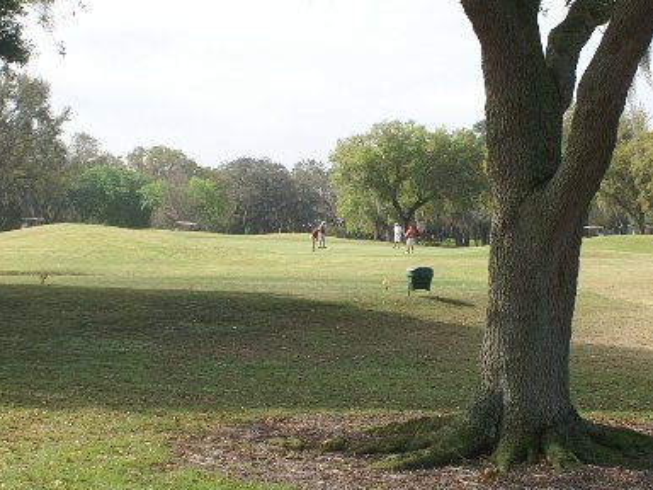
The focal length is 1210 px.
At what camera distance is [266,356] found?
20.1 metres

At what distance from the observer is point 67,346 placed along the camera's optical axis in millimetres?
20375

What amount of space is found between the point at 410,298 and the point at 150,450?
1741 cm

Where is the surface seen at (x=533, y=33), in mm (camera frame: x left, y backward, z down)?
(-1701, -9978, -1743)

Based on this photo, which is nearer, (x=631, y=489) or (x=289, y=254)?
(x=631, y=489)

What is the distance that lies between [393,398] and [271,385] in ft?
6.80

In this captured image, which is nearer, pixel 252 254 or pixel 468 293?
pixel 468 293

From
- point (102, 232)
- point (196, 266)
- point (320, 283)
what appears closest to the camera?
point (320, 283)

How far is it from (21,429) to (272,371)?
6.67 meters

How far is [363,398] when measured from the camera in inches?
574

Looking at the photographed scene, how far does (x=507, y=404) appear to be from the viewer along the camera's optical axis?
988 centimetres

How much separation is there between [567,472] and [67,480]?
376 centimetres

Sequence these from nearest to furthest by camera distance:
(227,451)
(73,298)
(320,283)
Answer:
(227,451)
(73,298)
(320,283)

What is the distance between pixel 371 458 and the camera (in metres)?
10.00

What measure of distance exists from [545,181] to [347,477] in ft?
9.38

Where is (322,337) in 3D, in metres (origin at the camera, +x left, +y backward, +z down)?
(0.08, -22.61, 1.73)

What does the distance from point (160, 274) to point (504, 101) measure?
33.5 m

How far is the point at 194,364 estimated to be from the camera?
1862 cm

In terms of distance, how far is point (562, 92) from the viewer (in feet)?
33.1

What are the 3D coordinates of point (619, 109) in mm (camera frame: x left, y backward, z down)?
(-2238, -9242, -1031)

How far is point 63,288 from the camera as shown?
27.4m

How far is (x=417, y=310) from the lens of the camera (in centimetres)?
2631

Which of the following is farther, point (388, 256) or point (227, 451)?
point (388, 256)
